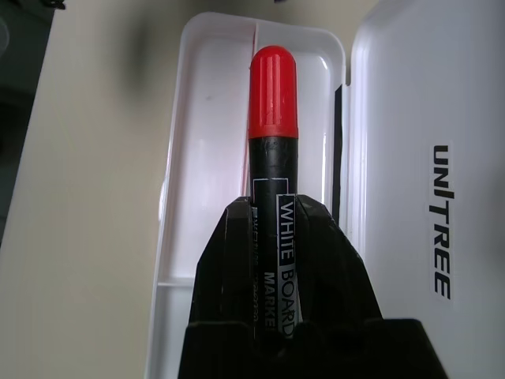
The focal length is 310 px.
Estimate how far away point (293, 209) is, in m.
0.11
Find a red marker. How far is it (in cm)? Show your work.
Location: (273, 94)
Edges: (273, 46), (274, 331)
Size in the image = √((274 - 273)² + (331 - 46)²) = 285 px
Physical size ≈ 9.9 cm
Distance = focal length · physical size / size in the image = 310 · 9.9 / 285 = 10.8 cm
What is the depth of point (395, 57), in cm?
14.0
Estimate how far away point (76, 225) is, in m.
0.15
